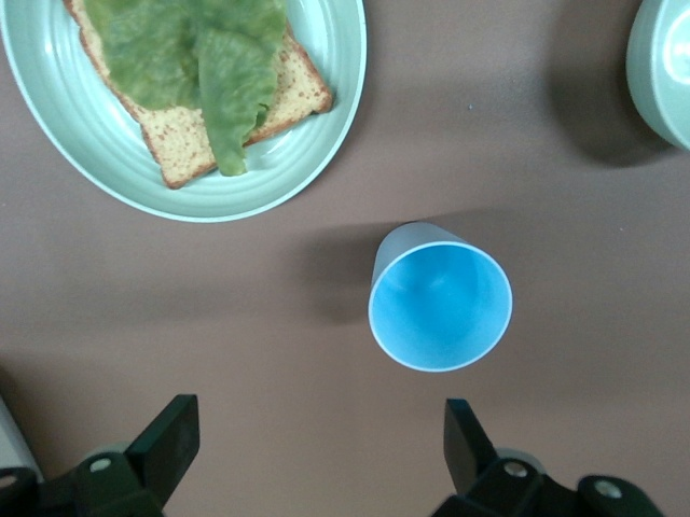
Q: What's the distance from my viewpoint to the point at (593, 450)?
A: roughly 0.368 metres
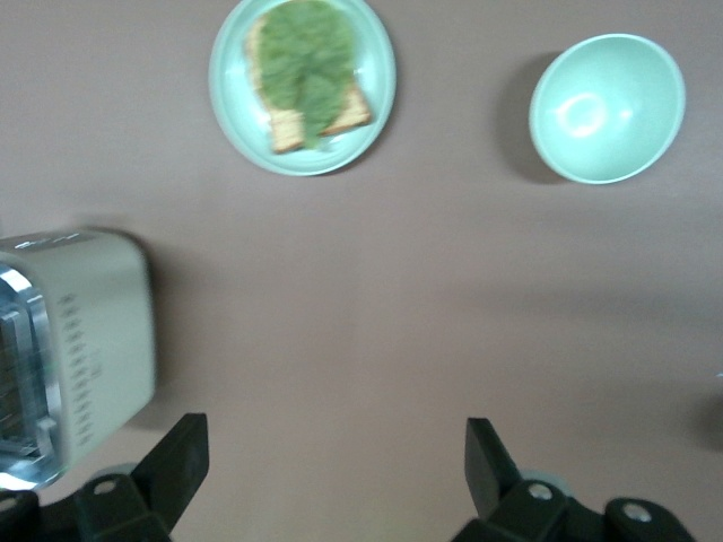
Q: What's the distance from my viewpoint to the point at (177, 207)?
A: roughly 0.546 metres
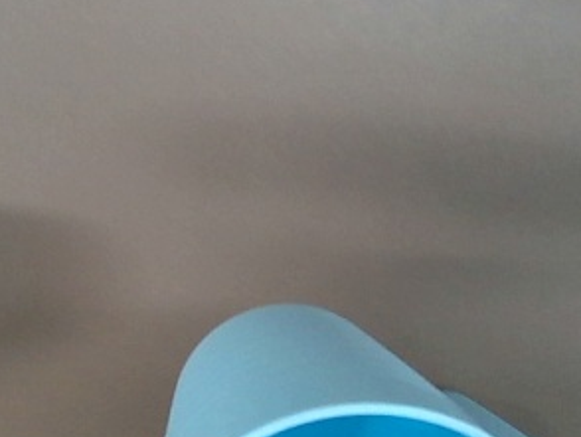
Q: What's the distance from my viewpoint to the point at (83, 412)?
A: roughly 0.343 metres
